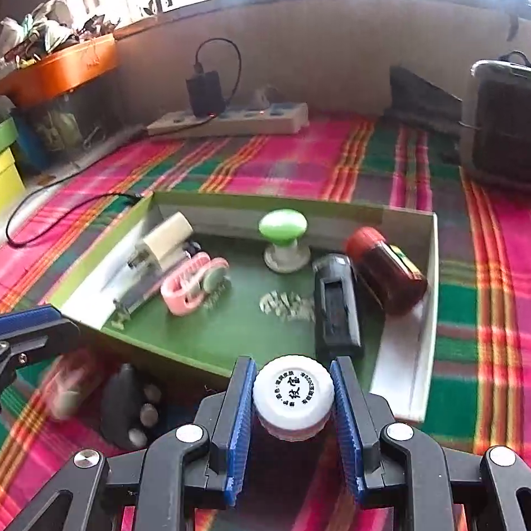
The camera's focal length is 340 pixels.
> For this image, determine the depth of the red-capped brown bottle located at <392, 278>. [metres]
approx. 0.191 m
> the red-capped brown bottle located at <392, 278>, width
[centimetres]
approx. 2.9 cm
